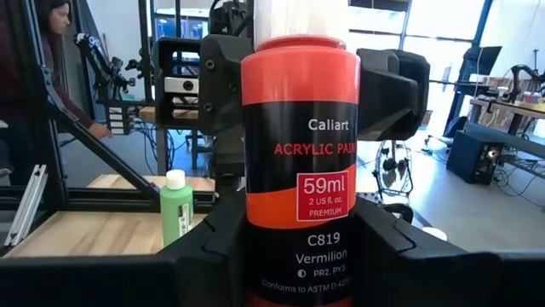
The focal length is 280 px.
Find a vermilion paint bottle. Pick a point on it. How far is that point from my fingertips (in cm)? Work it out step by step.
Where the fingertips would meet: at (298, 198), depth ≈ 10.9 cm
Vermilion paint bottle: at (301, 69), depth ≈ 6.9 cm
Forward = object depth - fingertip depth = 6.9 - 10.9 = -4.0 cm
Right of the fingertips ≈ -0.3 cm
Down from the fingertips ≈ -3.9 cm
Straight-line distance = √(forward² + right² + down²) = √((-4.0)² + (-0.3)² + (-3.9)²) = 5.6 cm
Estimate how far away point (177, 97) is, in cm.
17.9
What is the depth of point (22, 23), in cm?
47.2
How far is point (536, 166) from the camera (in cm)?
280.6
